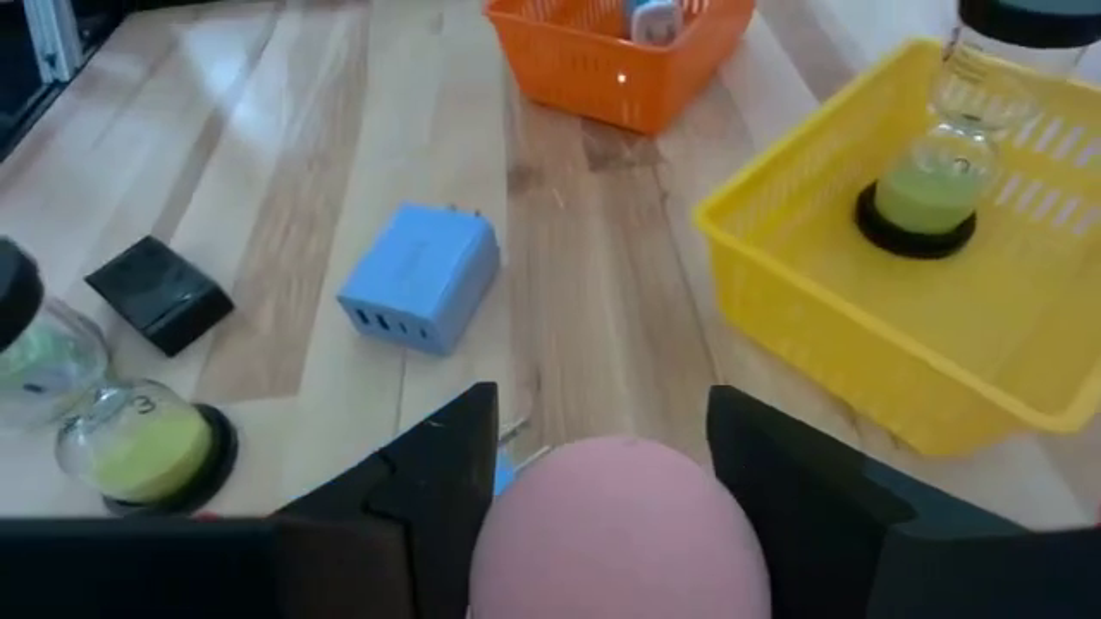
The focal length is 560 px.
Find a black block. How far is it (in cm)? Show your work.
Position in the image: (159, 291)
Opposite edges: (130, 322), (189, 264)
Span in pixels = sqrt((189 - 130)^2 + (322 - 264)^2) = 83 px
Real span ≈ 3.4 cm
Depth = focal length * real span / span in pixels = 560 * 3.4 / 83 = 22.9 cm
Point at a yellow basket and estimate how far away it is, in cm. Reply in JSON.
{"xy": [950, 343], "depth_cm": 20.7}
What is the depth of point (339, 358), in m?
0.232
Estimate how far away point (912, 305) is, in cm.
21.8
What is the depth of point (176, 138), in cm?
34.8
